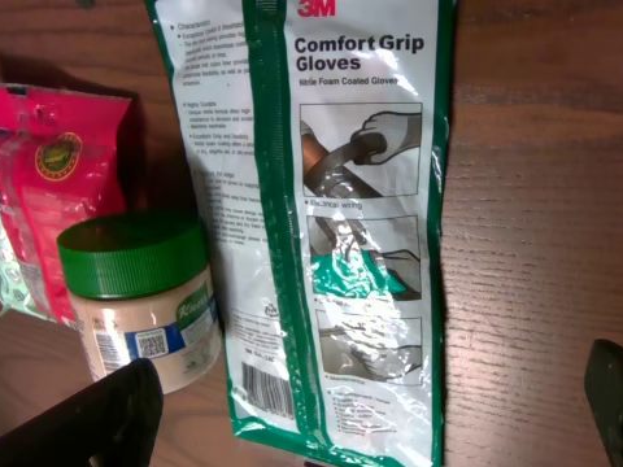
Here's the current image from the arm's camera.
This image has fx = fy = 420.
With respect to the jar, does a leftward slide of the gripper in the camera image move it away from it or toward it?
Toward it.

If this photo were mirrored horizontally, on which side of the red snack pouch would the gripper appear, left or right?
Left.

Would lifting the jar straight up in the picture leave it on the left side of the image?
Yes.

